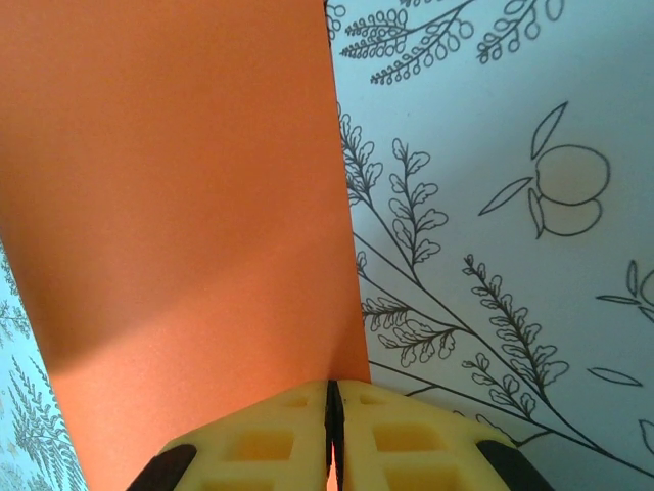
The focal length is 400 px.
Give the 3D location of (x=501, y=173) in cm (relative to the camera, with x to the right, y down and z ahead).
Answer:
(2.7, -1.1, 6.3)

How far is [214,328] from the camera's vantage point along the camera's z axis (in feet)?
0.354

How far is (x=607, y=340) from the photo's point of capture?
0.060 meters

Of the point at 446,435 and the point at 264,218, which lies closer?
the point at 446,435

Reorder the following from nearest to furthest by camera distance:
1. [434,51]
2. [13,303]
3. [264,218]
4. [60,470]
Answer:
1. [434,51]
2. [264,218]
3. [13,303]
4. [60,470]

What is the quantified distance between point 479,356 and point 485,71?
0.048m

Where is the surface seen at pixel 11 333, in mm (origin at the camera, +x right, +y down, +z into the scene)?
(-179, 50, 222)

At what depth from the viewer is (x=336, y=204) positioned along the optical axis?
0.080 m

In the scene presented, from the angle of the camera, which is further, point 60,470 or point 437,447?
point 60,470

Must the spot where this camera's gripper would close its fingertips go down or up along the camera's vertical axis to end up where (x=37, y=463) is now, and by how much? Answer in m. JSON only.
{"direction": "down", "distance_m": 0.107}

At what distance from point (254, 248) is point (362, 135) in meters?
0.036

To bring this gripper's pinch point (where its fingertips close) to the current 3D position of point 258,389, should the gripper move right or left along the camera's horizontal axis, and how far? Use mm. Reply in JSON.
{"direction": "left", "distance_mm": 20}

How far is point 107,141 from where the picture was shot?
11.0cm

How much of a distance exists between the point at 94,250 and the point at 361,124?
0.362 ft

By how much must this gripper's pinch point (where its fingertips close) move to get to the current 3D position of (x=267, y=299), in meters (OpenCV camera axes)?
(-0.016, -0.023, 0.001)

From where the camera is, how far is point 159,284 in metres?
0.119

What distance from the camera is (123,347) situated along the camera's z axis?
145mm

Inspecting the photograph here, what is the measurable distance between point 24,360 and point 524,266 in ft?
0.861

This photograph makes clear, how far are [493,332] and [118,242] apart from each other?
0.373ft

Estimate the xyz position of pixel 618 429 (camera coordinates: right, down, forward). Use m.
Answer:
(0.045, 0.029, 0.062)

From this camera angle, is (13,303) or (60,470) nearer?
(13,303)

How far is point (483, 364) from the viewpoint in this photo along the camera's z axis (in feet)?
0.236

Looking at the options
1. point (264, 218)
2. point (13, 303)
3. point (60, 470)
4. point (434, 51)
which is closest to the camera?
point (434, 51)

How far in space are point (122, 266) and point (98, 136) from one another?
42 millimetres

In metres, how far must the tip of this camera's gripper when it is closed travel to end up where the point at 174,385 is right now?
0.063

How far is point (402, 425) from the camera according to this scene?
70 mm

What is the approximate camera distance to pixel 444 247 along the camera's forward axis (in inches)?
2.79
